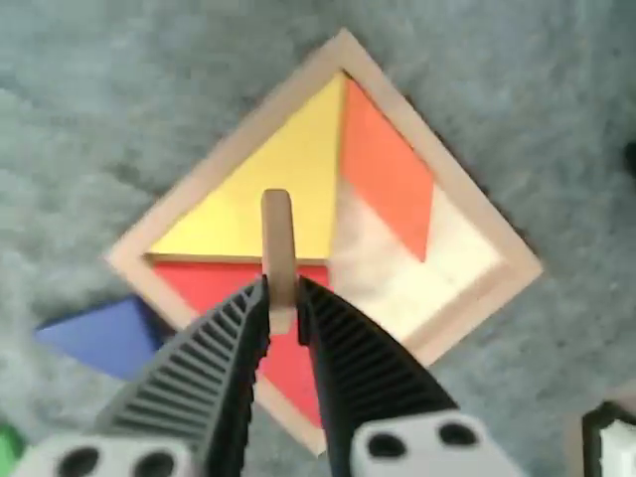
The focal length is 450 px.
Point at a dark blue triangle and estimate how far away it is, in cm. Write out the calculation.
Position in the image: (100, 332)
Edges: (94, 308), (117, 378)
Size in pixels = sqrt((117 - 94)**2 + (378 - 308)**2) = 74 px
Real size ~ 2.8 cm
Depth = focal length * real size / size in pixels = 450 * 2.8 / 74 = 17.0 cm
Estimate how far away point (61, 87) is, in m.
0.16
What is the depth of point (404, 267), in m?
0.18
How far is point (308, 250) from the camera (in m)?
0.17
